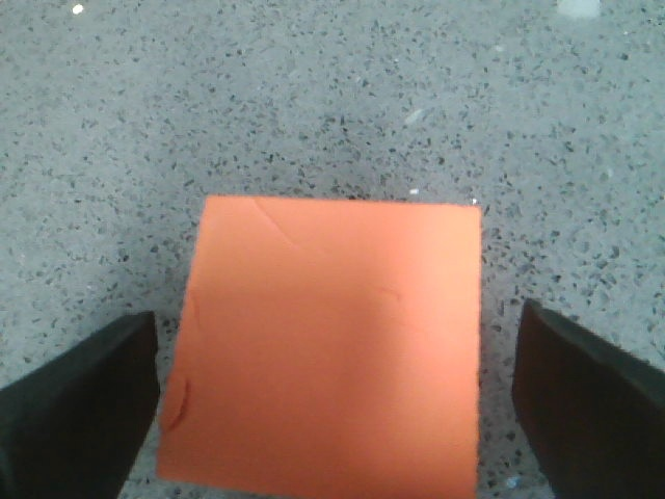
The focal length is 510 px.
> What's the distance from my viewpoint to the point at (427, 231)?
10.7 cm, roughly.
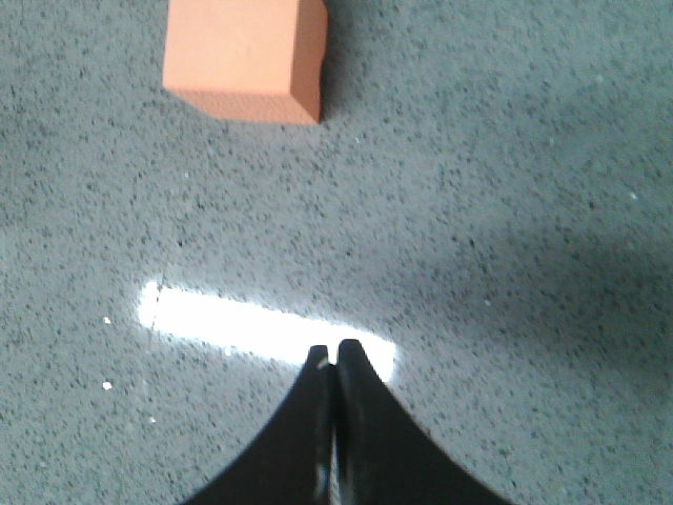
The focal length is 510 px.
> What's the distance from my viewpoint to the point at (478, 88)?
25.3 cm, roughly.
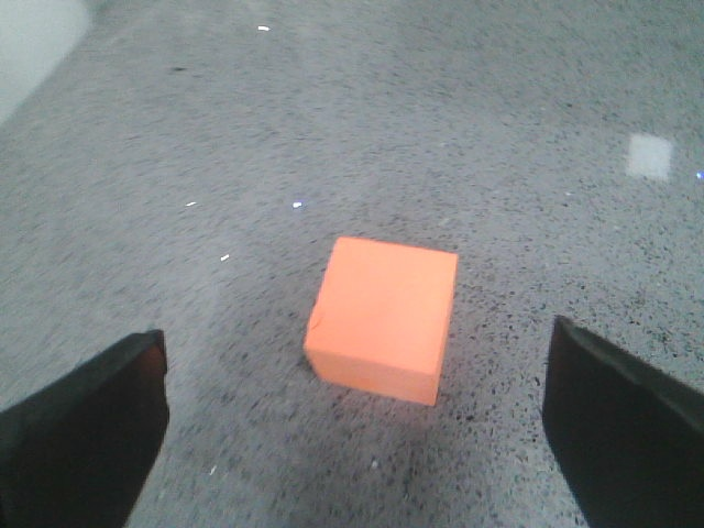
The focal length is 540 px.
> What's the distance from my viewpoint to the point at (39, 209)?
36.0 cm, roughly.
